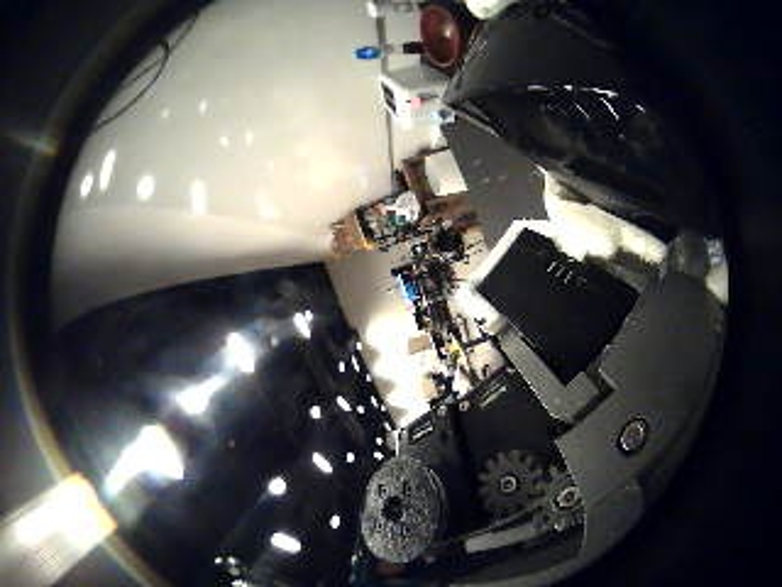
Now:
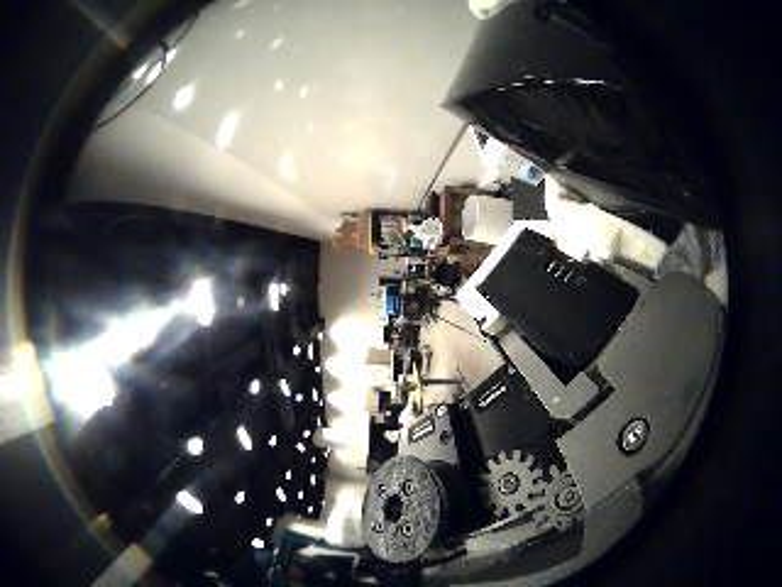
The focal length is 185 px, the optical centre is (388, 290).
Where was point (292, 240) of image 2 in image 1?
[297, 270]
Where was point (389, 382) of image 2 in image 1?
[438, 363]
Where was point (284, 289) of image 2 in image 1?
[309, 315]
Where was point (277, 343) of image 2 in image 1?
[321, 367]
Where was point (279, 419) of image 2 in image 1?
[350, 436]
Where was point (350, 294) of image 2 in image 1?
[370, 296]
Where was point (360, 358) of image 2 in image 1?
[402, 351]
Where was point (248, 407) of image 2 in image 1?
[316, 434]
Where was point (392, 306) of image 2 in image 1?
[412, 292]
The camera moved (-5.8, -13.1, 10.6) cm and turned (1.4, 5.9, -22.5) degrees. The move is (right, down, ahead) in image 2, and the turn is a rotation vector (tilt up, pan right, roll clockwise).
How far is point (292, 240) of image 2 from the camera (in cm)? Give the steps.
Same point in image 1: (297, 270)
Lens distortion: too large to triangulate
Depth ≈ 466.0 cm
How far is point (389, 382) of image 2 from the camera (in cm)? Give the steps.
Same point in image 1: (438, 363)
Lens distortion: small
With the camera's turn undone = (438, 363) rotated by (-1.4, -5.9, 22.5) degrees = (387, 377)
Shift in y = 377 - 382 = -5 px, too small to triangulate
Depth ≈ 549.7 cm
